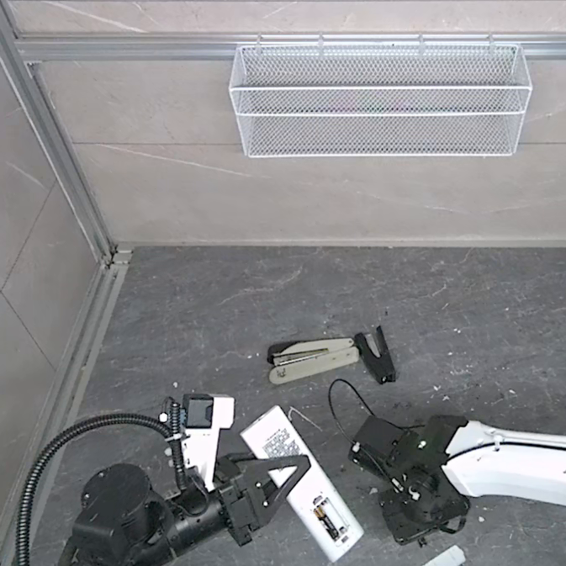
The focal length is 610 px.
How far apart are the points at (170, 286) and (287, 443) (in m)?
0.62
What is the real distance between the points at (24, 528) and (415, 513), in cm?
42.9
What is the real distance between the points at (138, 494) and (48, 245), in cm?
70.4
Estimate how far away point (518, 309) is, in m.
1.13
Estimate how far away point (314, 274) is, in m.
1.19
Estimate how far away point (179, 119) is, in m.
1.04
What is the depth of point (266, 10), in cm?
90.0
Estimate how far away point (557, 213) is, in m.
1.21
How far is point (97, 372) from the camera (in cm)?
105.0
